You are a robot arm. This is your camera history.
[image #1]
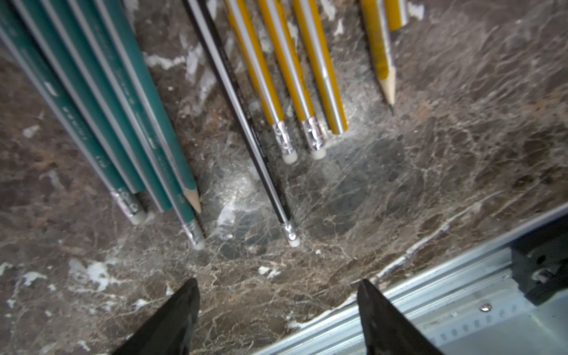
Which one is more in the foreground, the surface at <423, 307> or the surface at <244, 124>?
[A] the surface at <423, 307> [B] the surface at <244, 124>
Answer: [B] the surface at <244, 124>
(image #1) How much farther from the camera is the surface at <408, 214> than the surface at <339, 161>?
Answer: 2 centimeters
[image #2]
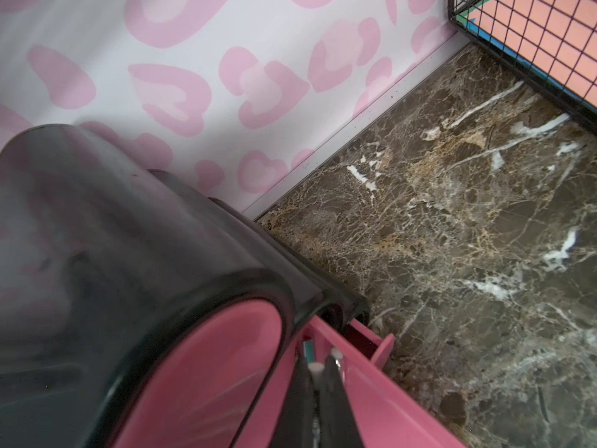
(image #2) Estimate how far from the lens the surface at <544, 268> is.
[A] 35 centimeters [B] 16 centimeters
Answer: [B] 16 centimeters
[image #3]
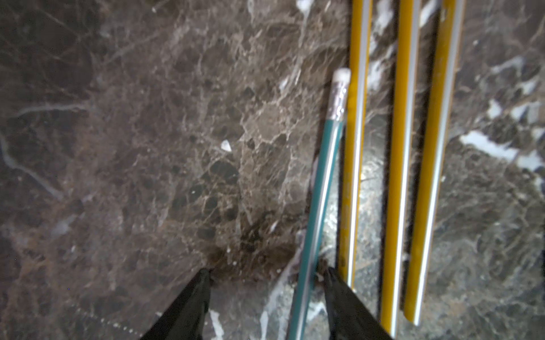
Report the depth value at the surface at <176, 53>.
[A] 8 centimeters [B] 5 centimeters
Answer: [A] 8 centimeters
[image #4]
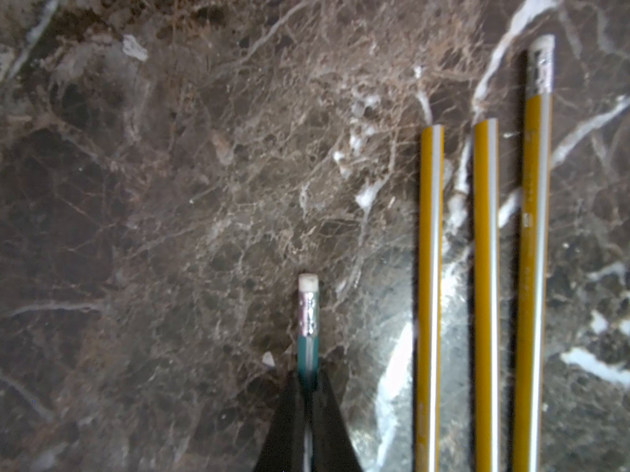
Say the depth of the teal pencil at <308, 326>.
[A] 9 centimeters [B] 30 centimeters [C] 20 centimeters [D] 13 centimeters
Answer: [A] 9 centimeters
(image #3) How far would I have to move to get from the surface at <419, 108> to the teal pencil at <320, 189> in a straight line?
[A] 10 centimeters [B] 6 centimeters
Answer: [B] 6 centimeters
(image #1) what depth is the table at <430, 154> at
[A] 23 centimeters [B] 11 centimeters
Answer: [B] 11 centimeters
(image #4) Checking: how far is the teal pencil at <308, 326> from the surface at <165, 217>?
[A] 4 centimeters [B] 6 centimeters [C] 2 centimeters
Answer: [B] 6 centimeters
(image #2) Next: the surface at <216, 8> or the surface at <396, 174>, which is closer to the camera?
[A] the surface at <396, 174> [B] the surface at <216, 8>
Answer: [B] the surface at <216, 8>
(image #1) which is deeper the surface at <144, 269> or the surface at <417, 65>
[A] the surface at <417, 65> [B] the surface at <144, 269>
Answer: [B] the surface at <144, 269>
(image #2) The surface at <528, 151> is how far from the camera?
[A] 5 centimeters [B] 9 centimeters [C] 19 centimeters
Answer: [C] 19 centimeters
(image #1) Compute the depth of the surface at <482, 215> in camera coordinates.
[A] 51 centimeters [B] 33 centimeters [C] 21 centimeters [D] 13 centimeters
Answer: [D] 13 centimeters
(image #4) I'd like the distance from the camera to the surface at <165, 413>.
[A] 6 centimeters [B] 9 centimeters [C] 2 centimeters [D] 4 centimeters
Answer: [B] 9 centimeters
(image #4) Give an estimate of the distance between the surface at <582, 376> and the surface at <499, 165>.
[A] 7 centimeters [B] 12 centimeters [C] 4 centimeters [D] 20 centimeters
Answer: [A] 7 centimeters
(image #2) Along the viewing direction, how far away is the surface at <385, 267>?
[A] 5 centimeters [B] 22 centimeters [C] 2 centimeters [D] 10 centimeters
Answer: [B] 22 centimeters
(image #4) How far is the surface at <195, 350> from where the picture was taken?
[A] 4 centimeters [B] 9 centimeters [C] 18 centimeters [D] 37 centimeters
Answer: [B] 9 centimeters
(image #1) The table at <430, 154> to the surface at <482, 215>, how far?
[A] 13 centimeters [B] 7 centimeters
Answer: [B] 7 centimeters
